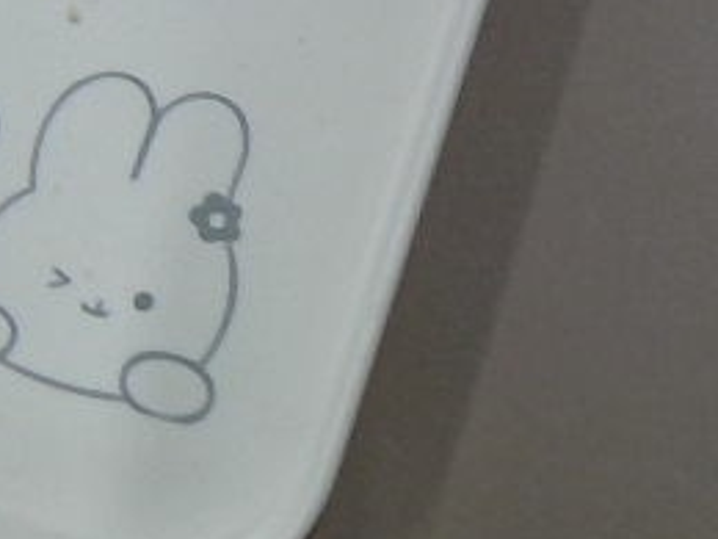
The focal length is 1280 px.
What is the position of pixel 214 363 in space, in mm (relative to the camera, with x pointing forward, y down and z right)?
(248, 18, -27)

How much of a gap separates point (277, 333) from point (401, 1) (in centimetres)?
7.1

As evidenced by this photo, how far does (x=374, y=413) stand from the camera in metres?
0.24

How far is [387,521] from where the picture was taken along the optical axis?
236 mm

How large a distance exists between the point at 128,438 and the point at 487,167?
8.5 cm

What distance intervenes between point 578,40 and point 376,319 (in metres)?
0.07

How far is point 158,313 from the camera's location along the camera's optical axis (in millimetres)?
253

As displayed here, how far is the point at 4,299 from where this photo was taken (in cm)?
26.1

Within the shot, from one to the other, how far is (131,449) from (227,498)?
0.069 feet

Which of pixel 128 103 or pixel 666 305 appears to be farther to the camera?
pixel 128 103

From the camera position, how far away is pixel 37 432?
0.25m

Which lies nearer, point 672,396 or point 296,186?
point 672,396

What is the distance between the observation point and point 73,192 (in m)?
0.26

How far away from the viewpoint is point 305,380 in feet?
0.80

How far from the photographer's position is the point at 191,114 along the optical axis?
262 millimetres

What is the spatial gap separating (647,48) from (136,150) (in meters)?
0.10

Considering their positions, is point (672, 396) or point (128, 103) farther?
point (128, 103)

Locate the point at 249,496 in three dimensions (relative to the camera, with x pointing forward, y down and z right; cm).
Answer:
(24.1, 4.2, -2.0)

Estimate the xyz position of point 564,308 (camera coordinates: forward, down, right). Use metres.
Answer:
(0.238, 0.007, 0.038)

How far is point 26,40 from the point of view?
0.27 m

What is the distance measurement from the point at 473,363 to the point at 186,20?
9.2cm
